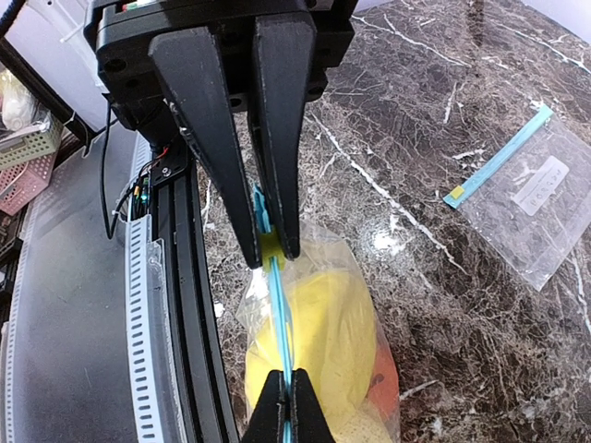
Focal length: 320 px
Which one is more distant from the lens: the spot at pixel column 403, row 49 or the spot at pixel column 207, row 22? Answer: the spot at pixel column 403, row 49
distance camera the spot at pixel column 362, row 56 Answer: 17.6in
i need the depth for the spot at pixel column 525, row 401 Answer: 6.9in
